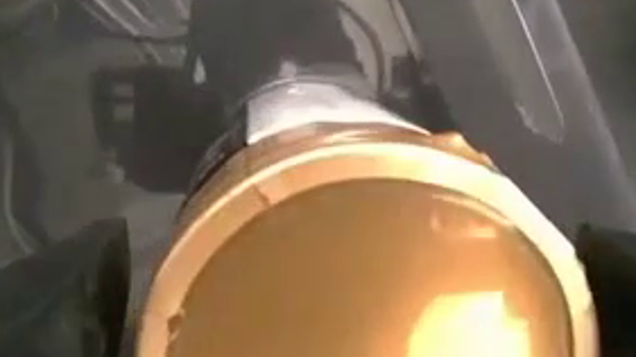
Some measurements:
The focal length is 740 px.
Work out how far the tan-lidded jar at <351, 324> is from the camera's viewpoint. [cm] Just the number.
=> 8.5
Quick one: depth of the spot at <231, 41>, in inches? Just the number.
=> 7.5
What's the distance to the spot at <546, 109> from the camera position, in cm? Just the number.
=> 20.0
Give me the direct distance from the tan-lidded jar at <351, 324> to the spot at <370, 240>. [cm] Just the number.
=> 1.0
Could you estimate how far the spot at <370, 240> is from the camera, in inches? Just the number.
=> 3.3
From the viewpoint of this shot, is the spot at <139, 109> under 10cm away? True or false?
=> false
